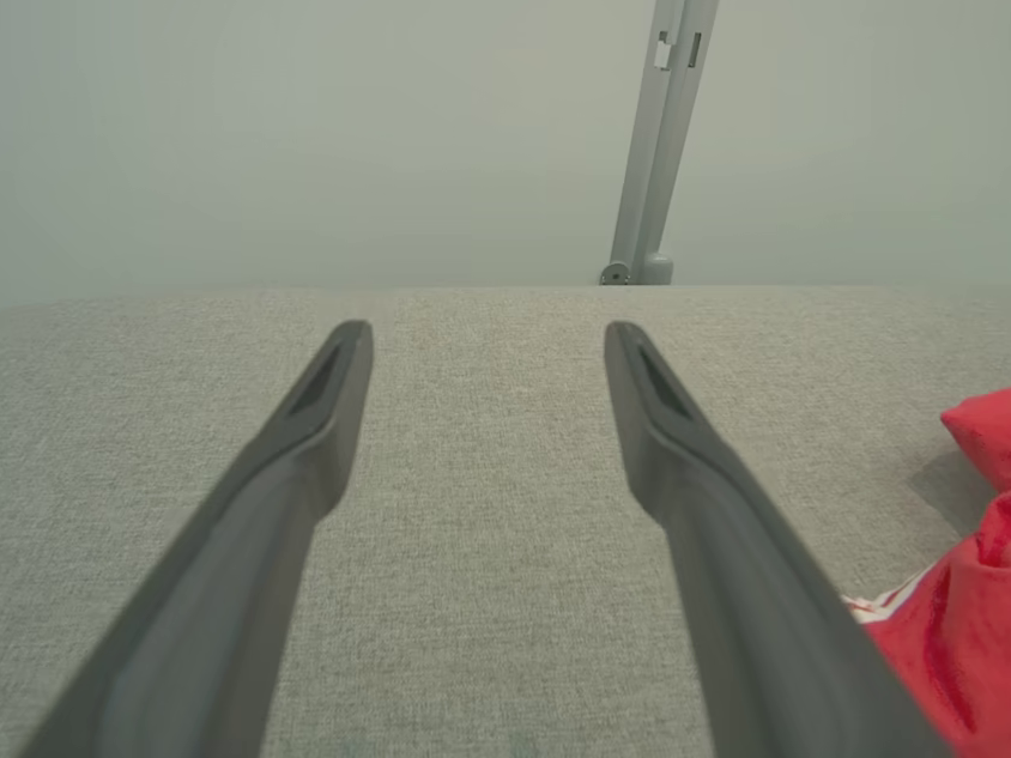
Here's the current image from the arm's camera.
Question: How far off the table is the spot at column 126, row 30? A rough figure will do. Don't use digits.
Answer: Five inches

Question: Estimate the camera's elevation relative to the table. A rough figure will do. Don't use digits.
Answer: Seven inches

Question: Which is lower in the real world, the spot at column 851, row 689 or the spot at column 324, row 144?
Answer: The spot at column 324, row 144

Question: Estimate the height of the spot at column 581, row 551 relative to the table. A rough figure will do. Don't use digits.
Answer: Zero inches

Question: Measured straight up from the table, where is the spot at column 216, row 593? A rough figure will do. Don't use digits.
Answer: Five inches

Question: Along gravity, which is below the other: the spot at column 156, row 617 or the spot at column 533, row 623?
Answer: The spot at column 533, row 623

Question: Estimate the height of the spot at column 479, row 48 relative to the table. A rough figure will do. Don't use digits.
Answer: Four inches

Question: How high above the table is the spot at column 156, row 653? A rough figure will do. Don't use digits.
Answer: Five inches

